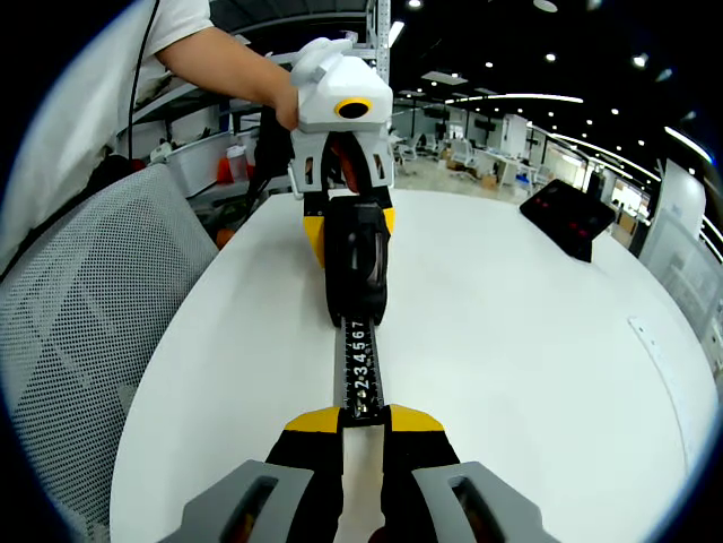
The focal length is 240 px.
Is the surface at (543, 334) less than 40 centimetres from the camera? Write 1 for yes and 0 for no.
1

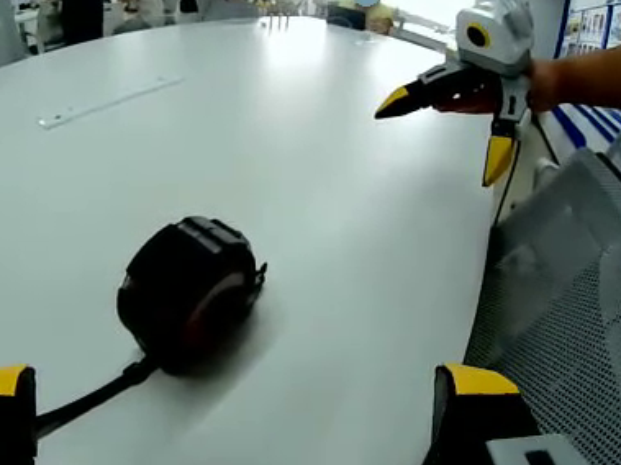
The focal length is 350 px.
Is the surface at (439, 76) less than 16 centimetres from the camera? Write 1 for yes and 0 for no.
0

